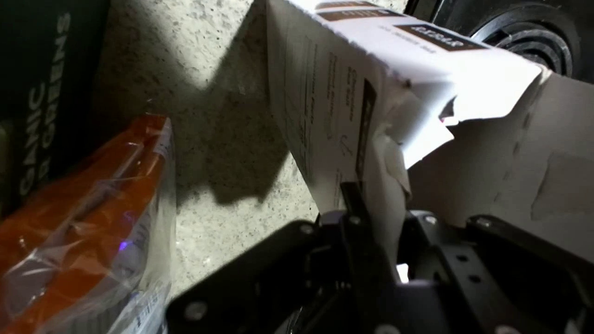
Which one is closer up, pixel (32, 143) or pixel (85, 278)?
Pixel (85, 278).
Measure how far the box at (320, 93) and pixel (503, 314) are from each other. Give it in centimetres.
About 15.3cm.
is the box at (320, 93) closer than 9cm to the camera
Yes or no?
No.
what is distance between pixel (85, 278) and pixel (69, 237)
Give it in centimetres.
About 3.2cm.
